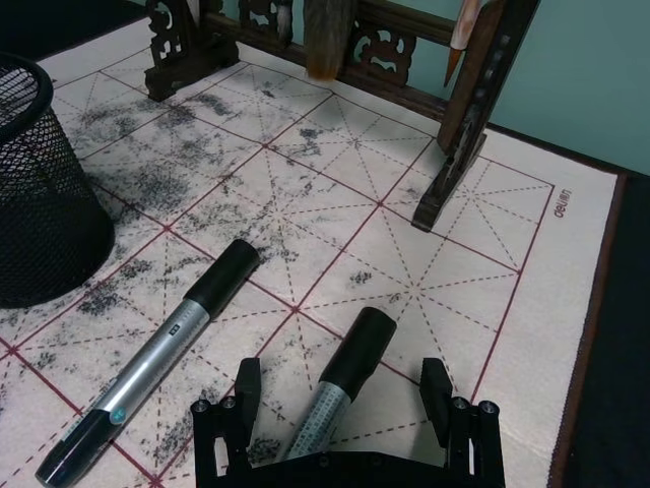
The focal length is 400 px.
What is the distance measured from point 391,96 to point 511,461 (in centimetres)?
21.7

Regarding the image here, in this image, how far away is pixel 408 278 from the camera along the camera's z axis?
0.237 m

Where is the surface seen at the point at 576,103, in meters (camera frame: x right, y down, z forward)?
(0.205, -0.114, 0.320)

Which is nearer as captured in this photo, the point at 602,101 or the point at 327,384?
the point at 327,384

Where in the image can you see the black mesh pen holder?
(41, 203)

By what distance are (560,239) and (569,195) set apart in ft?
0.166

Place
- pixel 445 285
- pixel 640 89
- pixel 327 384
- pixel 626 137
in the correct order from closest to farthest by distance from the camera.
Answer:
pixel 327 384 → pixel 445 285 → pixel 640 89 → pixel 626 137

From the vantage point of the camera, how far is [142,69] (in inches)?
14.62

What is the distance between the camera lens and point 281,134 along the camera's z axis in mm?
317

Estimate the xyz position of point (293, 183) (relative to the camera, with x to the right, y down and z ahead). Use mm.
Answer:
(-21, -43, 282)

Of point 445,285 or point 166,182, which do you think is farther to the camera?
point 166,182

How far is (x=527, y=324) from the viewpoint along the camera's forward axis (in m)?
0.220

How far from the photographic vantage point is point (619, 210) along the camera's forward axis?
283 mm

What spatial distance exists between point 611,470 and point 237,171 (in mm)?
266

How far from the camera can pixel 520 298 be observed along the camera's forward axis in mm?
232

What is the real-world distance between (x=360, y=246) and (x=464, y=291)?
6.7 cm

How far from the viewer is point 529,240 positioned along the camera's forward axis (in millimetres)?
262

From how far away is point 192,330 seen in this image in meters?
0.197
